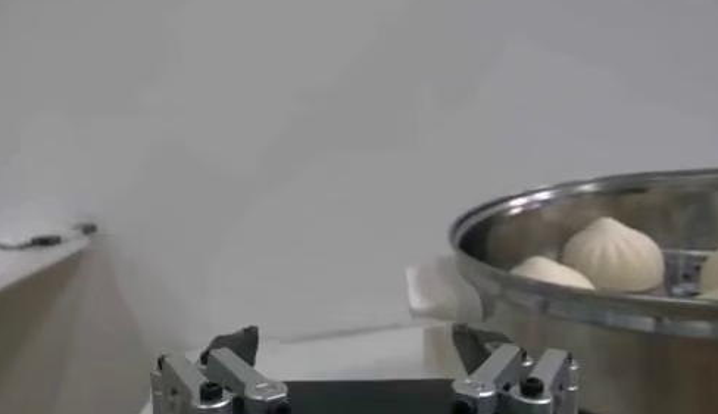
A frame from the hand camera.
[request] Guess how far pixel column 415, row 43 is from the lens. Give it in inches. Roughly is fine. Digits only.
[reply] 25
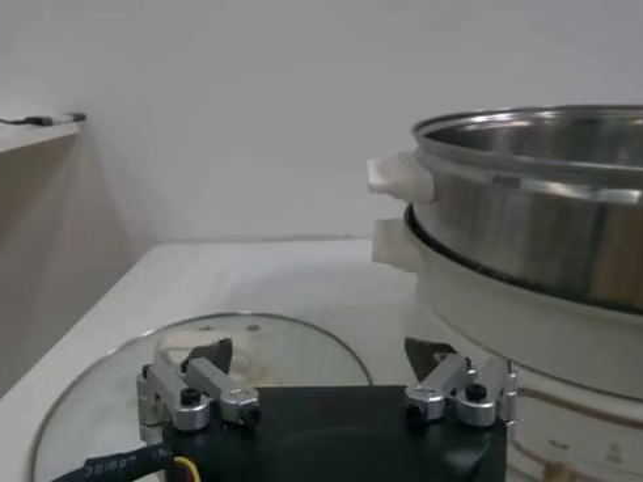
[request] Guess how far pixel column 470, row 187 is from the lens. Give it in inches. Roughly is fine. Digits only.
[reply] 11
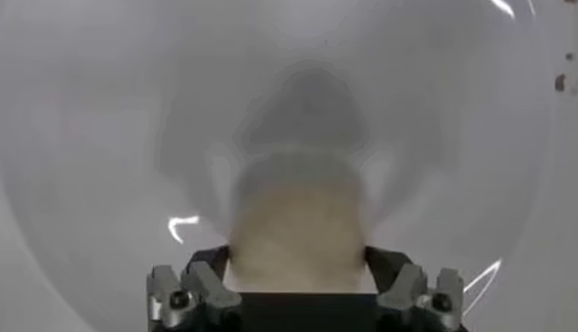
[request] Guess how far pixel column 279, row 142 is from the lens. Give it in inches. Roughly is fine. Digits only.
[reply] 10
